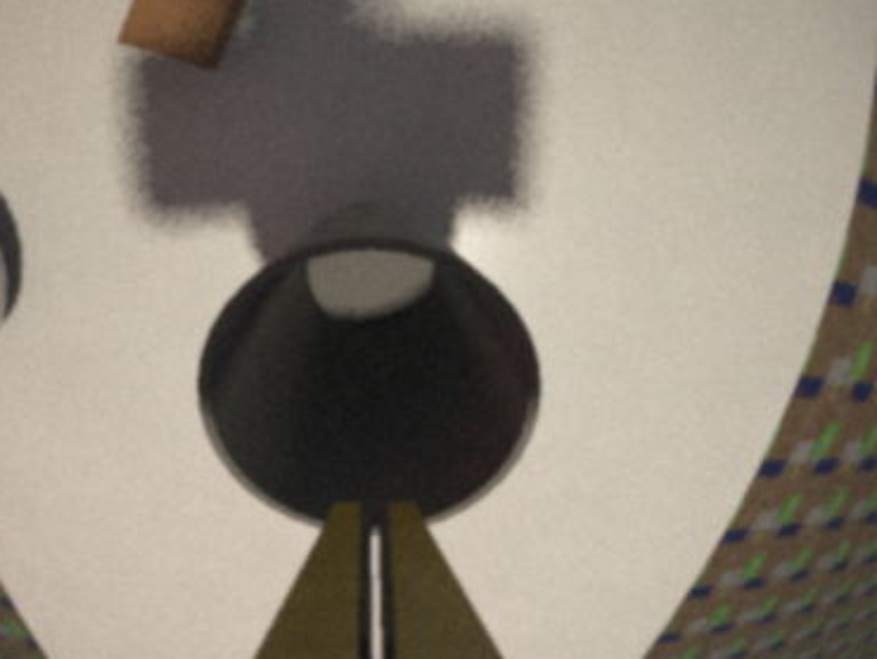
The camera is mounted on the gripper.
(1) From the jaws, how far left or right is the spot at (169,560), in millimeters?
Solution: The left/right displacement of the spot at (169,560) relative to the tool tip is 135 mm to the left.
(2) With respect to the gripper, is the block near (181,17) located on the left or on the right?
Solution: To reach the block near (181,17), the hand has to go left.
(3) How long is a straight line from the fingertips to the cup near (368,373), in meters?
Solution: Straight-line range from the fingertips to the cup near (368,373): 0.110 m.
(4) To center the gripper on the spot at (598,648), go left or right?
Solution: Relative to the end effector, the spot at (598,648) falls on the right.
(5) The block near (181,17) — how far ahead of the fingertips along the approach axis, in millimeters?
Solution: The axial distance from the jaws to the block near (181,17) is 120 mm.
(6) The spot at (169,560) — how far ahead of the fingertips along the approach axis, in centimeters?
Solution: Counting only the direction the gripper points, the spot at (169,560) is ahead of the jaw tips by 15.8 cm.
